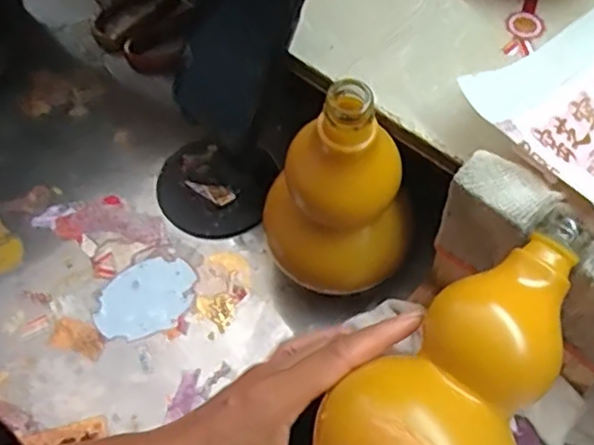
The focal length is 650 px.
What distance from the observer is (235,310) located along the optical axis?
1.540ft

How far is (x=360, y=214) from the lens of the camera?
1.294 ft

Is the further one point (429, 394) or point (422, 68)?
point (422, 68)

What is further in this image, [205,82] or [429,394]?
[205,82]

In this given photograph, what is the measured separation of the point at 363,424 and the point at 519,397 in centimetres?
7.7

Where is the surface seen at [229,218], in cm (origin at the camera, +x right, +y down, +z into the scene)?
(-4.9, -0.3, 50.1)

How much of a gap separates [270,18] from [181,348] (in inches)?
8.89

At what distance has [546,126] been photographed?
14.09 inches

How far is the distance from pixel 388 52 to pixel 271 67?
0.076 m

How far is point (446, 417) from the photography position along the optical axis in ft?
0.982

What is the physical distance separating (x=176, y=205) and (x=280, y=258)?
0.330 ft

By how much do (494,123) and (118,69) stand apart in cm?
36.5

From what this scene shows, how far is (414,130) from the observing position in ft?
1.248

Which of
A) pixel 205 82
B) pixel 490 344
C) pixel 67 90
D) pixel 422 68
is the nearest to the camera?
pixel 490 344

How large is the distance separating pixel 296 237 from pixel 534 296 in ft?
0.586

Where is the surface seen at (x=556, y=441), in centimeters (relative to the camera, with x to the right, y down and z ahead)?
(15.9, 13.4, 37.7)

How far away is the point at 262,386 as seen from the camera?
320 mm

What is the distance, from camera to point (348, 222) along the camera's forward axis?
402mm

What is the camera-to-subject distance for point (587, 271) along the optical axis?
30.1 centimetres

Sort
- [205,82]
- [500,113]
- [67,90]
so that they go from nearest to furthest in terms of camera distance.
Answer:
[500,113], [205,82], [67,90]

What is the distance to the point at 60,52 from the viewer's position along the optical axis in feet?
1.916

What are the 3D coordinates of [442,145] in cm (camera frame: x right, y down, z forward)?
(8.6, -4.5, 37.3)

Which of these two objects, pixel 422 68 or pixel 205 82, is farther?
pixel 205 82
